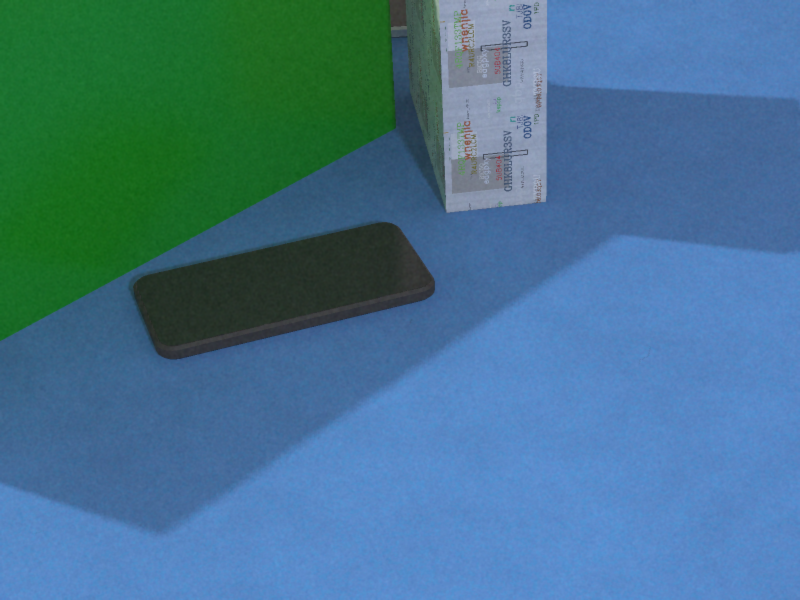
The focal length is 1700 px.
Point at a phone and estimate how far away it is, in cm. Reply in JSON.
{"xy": [281, 289], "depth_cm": 87.1}
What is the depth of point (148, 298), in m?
0.870
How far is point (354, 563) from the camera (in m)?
0.715
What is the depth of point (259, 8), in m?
0.902
